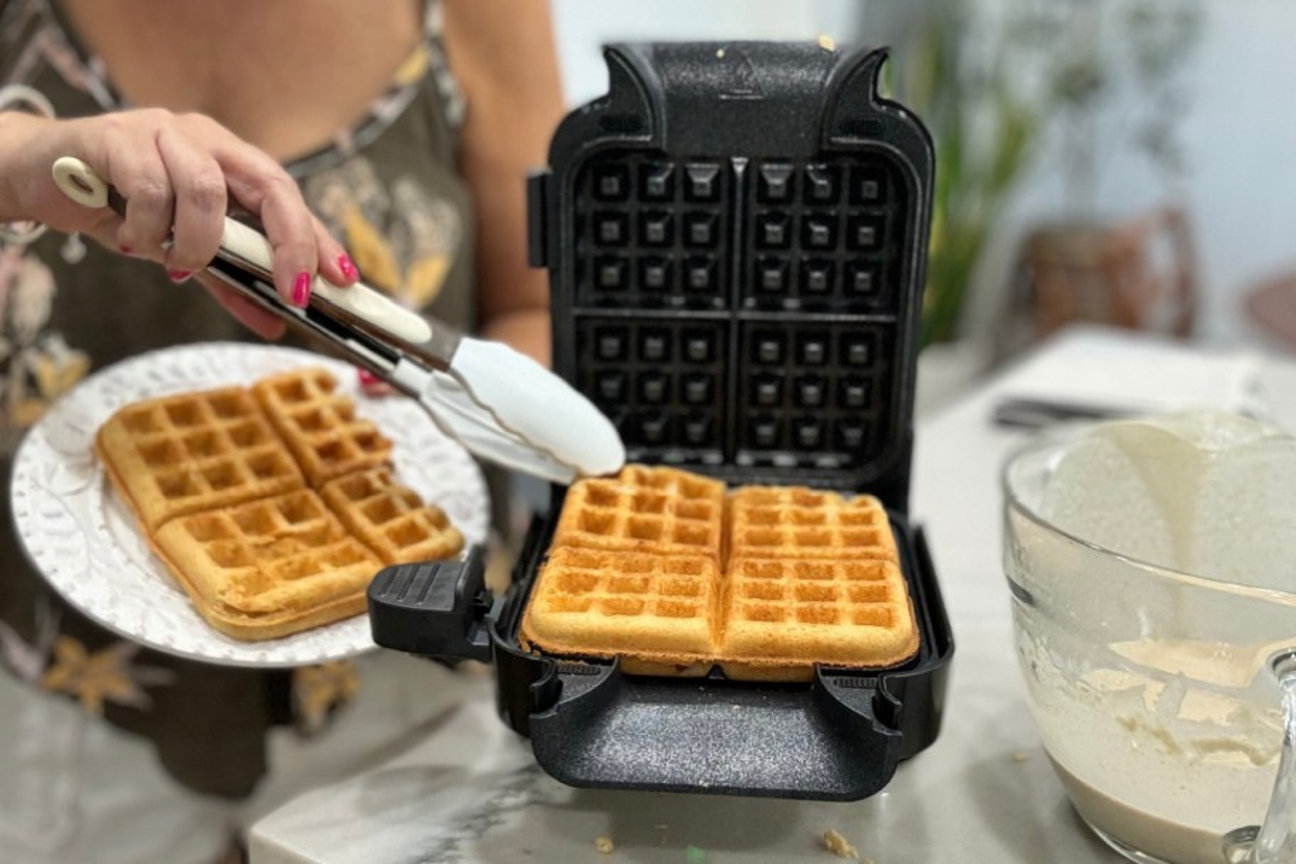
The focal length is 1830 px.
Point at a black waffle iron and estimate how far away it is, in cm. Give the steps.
Pixel: (728, 384)
Edges: (677, 787), (762, 43)
Apparent span = sqrt((762 - 677)**2 + (787 - 43)**2) = 749 px
True span ~ 40.4 cm
Distance from the camera = focal length * true span / apparent span = 1830 * 40.4 / 749 = 98.7 cm
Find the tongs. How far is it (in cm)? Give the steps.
Pixel: (417, 357)
Edges: (54, 165), (621, 463)
Apparent span = sqrt((621 - 54)**2 + (463 - 165)**2) = 641 px
True span ~ 33.4 cm
Distance from the camera = focal length * true span / apparent span = 1830 * 33.4 / 641 = 95.4 cm
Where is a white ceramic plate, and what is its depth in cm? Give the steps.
Pixel: (112, 535)
Edges: (14, 517), (479, 475)
Apparent span = sqrt((479 - 14)**2 + (517 - 475)**2) = 467 px
True span ~ 24.5 cm
Distance from the camera = focal length * true span / apparent span = 1830 * 24.5 / 467 = 96.0 cm
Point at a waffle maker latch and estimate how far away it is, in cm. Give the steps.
Pixel: (434, 608)
Edges: (370, 607), (489, 610)
Apparent span = sqrt((489 - 370)**2 + (610 - 607)**2) = 119 px
True span ~ 5.7 cm
Distance from the camera = focal length * true span / apparent span = 1830 * 5.7 / 119 = 87.7 cm
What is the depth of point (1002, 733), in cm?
100.9
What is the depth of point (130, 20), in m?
1.152
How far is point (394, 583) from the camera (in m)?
0.887
